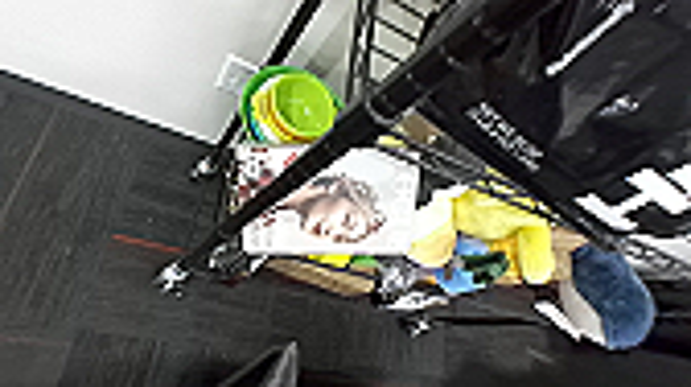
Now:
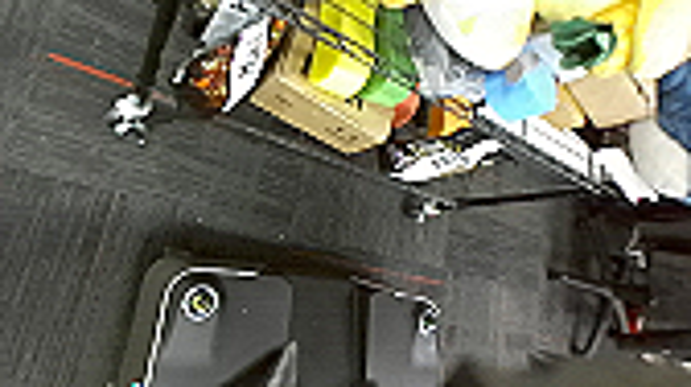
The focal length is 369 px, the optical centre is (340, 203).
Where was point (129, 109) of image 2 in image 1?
[172, 275]
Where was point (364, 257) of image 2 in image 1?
[365, 373]
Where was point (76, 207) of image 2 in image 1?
[127, 357]
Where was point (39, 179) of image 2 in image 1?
[101, 336]
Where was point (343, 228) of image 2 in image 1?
[345, 349]
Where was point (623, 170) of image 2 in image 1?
[557, 316]
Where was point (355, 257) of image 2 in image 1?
[357, 374]
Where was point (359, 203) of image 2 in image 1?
[359, 323]
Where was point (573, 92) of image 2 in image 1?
hidden
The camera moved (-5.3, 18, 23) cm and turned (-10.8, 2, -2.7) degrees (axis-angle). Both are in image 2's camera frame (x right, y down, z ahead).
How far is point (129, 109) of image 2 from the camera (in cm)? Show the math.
Match in image 1: (172, 275)
Lens distortion: small
Corrected for the turn = (172, 275) rotated by (10.8, -2, 2.7) degrees = (158, 197)
Disparity in y = 197 − 109 = 88 px
Pixels from centre = 197 − 203 = -6 px
Depth = (focal length × move down − pixels from centre × move ahead) ÷ disparity = (369 × 18 − (-6) × 23) ÷ 88 = (6642 − (-138)) ÷ 88 = 6780 ÷ 88 = 77.0 cm
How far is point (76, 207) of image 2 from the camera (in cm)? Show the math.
Match in image 1: (127, 357)
Lens distortion: small
Corrected for the turn = (127, 357) rotated by (10.8, -2, 2.7) degrees = (117, 273)
Disparity in y = 273 − 207 = 66 px
Pixels from centre = 273 − 203 = 70 px
Depth = (focal length × move down − pixels from centre × move ahead) ÷ disparity = (369 × 18 − 70 × 23) ÷ 66 = (6642 − 1610) ÷ 66 = 5032 ÷ 66 = 76.2 cm
